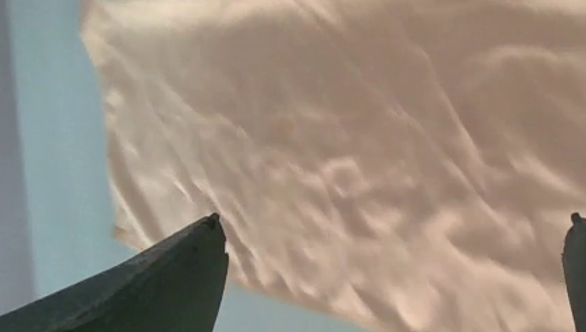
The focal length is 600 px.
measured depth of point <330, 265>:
39.8 centimetres
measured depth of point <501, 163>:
29.3 centimetres
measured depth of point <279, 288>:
44.1 centimetres
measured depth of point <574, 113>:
26.0 centimetres
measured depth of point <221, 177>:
47.0 centimetres
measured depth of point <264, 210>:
44.0 centimetres
